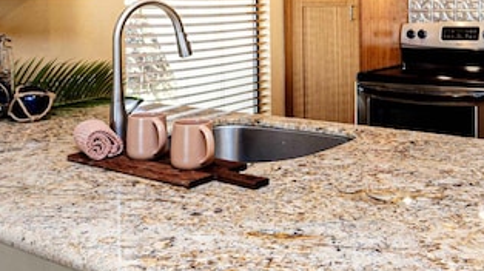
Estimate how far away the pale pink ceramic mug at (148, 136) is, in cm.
151.7
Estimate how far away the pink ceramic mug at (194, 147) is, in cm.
143.3
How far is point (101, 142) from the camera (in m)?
1.543
